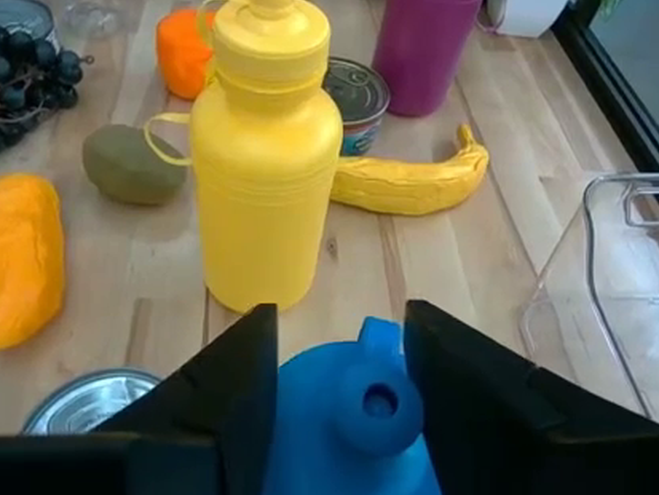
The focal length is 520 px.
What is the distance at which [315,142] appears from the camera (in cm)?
22.9

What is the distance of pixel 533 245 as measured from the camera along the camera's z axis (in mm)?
391

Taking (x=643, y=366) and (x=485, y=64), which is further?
(x=485, y=64)

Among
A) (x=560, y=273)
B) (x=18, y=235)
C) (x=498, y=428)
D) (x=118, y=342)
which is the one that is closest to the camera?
(x=498, y=428)

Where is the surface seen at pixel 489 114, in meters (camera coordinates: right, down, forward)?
(0.146, -0.122, 0.482)

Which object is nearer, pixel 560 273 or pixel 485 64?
pixel 560 273

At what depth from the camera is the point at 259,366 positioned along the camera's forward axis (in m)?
0.080

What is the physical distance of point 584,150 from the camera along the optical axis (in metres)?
0.469

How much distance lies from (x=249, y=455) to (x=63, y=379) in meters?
0.251

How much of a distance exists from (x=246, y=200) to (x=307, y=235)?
46 millimetres

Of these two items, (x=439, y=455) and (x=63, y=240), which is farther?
(x=63, y=240)

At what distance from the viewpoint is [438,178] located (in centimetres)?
37.4

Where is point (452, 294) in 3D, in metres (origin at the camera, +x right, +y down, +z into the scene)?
(0.082, 0.032, 0.355)

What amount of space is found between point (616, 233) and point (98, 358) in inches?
14.99

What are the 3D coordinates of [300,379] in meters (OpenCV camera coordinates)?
(-0.006, 0.027, 0.106)

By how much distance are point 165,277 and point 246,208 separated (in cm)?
11.5

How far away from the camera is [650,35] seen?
2439mm

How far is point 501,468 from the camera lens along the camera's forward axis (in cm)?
6.8

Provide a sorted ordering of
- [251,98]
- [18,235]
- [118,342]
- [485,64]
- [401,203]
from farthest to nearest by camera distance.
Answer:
[485,64], [401,203], [118,342], [18,235], [251,98]

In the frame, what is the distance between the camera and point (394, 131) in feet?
1.477

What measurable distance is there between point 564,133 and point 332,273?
27.5 cm

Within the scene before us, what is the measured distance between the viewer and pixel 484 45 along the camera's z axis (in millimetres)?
556

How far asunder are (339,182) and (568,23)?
38.0 centimetres
